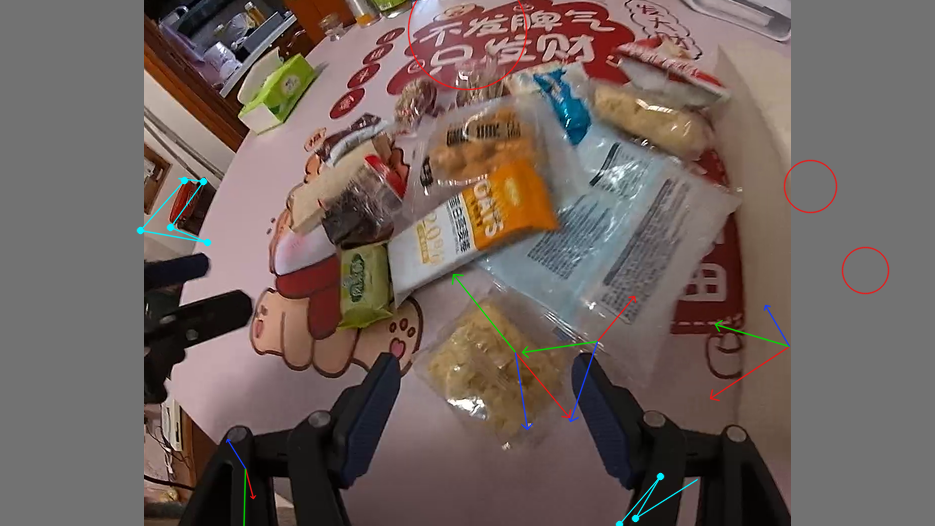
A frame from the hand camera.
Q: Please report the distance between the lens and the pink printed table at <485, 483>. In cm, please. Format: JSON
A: {"value_cm": 15.4}
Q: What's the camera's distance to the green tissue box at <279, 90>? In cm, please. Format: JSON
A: {"value_cm": 37.8}
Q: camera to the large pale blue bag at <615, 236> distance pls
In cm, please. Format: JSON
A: {"value_cm": 15.8}
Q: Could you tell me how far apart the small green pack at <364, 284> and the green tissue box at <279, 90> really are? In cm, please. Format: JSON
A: {"value_cm": 41.8}
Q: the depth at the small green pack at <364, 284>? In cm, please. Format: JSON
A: {"value_cm": 21.2}
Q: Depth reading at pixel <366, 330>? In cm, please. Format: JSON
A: {"value_cm": 21.6}
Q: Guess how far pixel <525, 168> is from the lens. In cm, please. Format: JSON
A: {"value_cm": 17.0}
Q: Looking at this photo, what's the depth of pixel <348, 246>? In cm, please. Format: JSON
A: {"value_cm": 23.7}
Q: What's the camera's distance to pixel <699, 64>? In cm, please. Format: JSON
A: {"value_cm": 22.6}
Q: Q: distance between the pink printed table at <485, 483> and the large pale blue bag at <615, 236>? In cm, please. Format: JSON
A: {"value_cm": 16.8}
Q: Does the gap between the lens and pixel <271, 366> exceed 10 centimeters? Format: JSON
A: {"value": true}
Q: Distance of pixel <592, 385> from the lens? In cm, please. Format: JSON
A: {"value_cm": 9.2}
